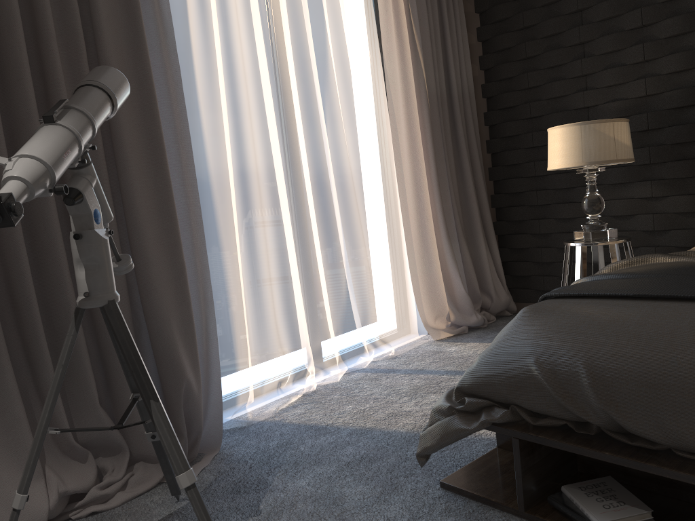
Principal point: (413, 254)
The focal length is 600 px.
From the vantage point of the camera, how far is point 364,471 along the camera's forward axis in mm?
2088

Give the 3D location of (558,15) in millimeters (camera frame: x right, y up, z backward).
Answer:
(937, 1543, -3848)

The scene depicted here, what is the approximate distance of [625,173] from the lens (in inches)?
143

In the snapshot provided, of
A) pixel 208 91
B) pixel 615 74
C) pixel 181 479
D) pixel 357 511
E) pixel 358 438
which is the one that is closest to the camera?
pixel 181 479

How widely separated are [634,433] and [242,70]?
2.25m

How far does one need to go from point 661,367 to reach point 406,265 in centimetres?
247

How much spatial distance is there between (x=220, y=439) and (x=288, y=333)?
68 centimetres

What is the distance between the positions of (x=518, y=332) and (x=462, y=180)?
8.29 feet

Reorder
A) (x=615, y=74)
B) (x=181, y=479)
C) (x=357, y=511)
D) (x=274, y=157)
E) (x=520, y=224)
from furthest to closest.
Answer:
(x=520, y=224) → (x=615, y=74) → (x=274, y=157) → (x=357, y=511) → (x=181, y=479)

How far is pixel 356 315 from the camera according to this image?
331 cm

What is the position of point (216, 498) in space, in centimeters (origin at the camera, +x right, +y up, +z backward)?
(-66, -82, -199)

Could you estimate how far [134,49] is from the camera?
2254mm

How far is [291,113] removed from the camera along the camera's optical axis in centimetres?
296

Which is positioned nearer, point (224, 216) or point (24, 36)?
point (24, 36)

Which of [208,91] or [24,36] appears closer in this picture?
[24,36]

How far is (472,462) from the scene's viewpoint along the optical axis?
2027mm

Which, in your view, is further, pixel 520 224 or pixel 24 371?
pixel 520 224

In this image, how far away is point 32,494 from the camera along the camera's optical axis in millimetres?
1848

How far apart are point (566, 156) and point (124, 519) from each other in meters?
2.52

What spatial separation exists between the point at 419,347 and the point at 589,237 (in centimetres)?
124

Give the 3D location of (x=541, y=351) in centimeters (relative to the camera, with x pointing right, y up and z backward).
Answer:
(36, -27, -167)

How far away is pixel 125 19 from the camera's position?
2.25m

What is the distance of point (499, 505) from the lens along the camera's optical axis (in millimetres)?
1752
